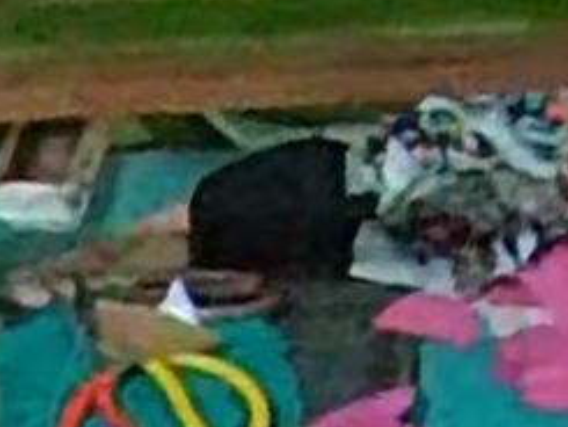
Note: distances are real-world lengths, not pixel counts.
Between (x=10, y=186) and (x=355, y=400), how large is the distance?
33.2cm

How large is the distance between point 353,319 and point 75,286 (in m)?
0.189

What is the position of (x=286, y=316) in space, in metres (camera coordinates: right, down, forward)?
(0.001, 0.065, 1.144)

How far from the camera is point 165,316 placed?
1122 millimetres

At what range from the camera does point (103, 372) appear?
1.117 metres

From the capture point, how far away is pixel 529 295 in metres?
1.167

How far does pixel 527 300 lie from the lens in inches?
45.90

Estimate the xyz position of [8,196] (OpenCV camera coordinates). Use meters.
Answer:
(-0.191, -0.012, 1.279)

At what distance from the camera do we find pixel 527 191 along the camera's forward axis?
116.6 centimetres

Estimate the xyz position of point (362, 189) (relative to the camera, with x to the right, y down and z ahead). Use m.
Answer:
(0.056, -0.017, 1.290)

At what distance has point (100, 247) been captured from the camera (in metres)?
1.247

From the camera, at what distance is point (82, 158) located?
135.4 cm

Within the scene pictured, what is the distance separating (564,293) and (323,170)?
0.716 feet

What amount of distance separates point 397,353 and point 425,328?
4.1 cm

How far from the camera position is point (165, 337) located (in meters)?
1.114

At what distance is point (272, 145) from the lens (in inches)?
50.68

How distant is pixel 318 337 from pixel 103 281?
165mm

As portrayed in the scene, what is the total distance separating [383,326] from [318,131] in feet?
0.623
